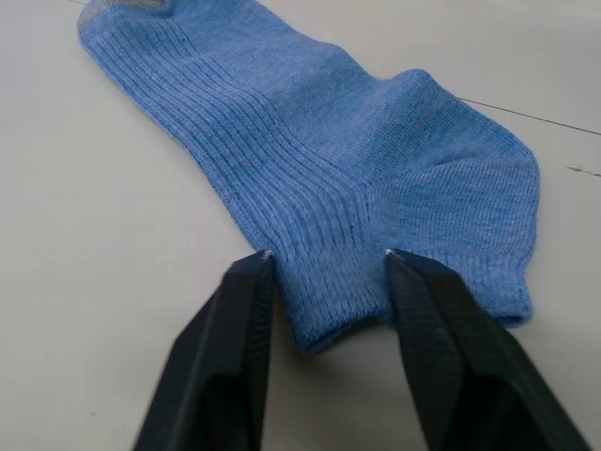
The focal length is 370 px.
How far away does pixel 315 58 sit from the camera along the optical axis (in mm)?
143

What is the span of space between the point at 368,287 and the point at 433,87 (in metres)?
0.08

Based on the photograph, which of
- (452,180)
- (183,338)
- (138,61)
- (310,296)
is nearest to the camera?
(183,338)

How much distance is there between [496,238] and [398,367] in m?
0.05

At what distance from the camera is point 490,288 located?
0.309 ft

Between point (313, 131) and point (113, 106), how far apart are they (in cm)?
7.7

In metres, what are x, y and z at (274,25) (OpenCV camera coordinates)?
(-0.012, -0.090, 0.165)

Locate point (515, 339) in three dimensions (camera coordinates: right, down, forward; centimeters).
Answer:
(3.7, 2.0, 6.3)

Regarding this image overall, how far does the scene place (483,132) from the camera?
129mm

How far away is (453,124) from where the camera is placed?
0.422 ft

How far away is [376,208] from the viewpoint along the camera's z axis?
10.6 centimetres

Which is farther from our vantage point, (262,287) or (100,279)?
(100,279)

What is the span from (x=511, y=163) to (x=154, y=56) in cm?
14.0

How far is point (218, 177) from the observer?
0.375 feet

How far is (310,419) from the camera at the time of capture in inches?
3.12

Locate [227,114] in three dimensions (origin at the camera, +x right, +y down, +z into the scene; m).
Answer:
(-0.025, -0.037, 0.123)

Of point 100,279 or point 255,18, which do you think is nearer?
point 100,279

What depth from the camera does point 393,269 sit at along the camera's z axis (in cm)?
8.9

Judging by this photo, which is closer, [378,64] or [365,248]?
[365,248]

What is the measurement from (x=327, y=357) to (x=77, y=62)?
155mm

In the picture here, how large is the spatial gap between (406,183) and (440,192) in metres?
0.01

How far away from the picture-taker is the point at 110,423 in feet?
0.27

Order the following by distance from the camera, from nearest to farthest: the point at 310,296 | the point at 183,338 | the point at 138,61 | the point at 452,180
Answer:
the point at 183,338, the point at 310,296, the point at 452,180, the point at 138,61
